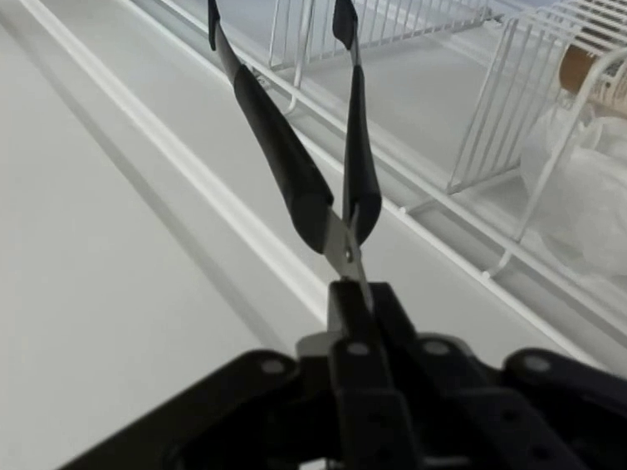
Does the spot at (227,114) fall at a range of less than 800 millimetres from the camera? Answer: yes
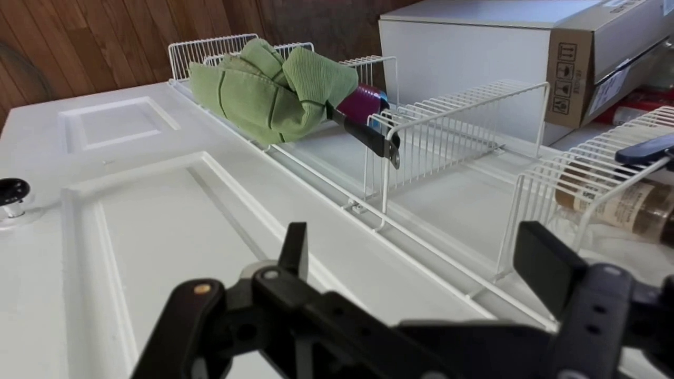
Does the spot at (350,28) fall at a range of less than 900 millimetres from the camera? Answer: no
